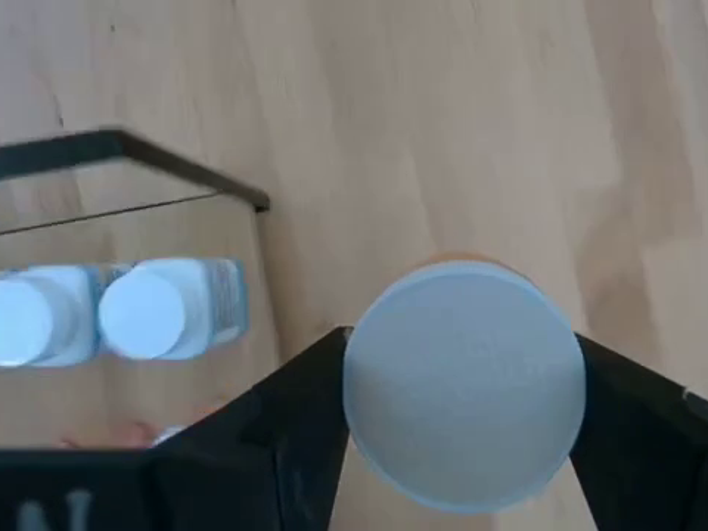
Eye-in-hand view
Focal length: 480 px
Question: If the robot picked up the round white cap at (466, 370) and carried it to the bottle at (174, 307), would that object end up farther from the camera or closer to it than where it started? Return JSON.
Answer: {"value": "farther"}

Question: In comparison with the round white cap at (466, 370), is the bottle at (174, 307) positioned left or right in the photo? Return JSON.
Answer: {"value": "left"}

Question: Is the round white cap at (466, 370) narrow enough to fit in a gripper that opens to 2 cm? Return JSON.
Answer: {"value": false}

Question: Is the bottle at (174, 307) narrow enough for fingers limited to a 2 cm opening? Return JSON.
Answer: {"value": false}

